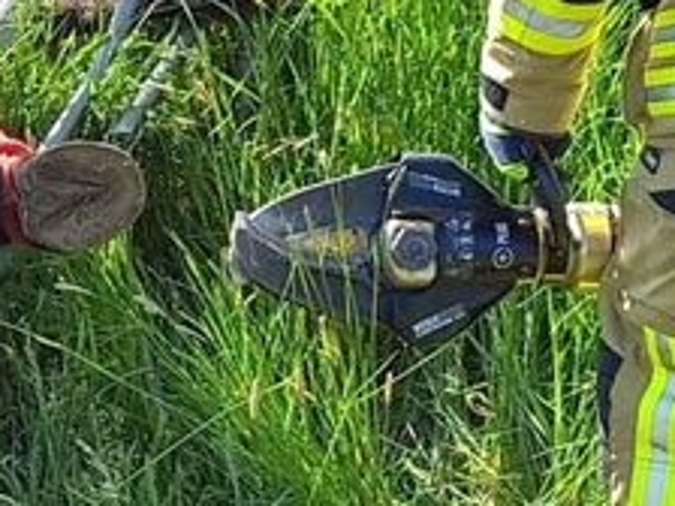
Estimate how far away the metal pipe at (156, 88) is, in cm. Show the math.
Endpoints: (191, 31), (116, 142)
Actual size ≈ 23.8 cm
Size in the image = √((191 - 116)² + (142 - 31)²) = 134 px
Focal length ≈ 1920 px
Depth = focal length · actual size / size in the image = 1920 · 23.8 / 134 = 341.0 cm
